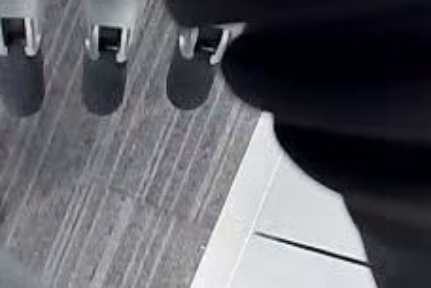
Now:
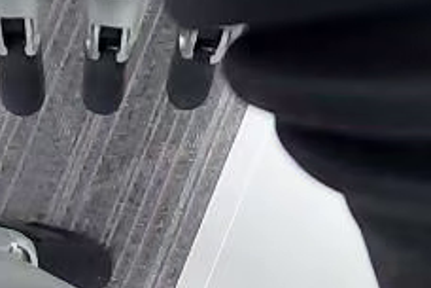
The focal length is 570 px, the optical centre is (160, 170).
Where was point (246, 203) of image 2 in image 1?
hidden
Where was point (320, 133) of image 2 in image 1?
on the gripper
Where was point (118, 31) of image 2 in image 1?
on the gripper
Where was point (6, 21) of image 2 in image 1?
on the gripper
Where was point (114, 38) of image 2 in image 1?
on the gripper
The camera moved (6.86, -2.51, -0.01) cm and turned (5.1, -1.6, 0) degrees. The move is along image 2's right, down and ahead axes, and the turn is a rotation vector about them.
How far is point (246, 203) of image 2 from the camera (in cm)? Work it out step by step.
Match in image 1: hidden, so can't triangulate
Depth ≈ 52.6 cm
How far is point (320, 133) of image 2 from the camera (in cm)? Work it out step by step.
Match in image 1: it moves with the camera, so can't triangulate
Depth ≈ 7.2 cm
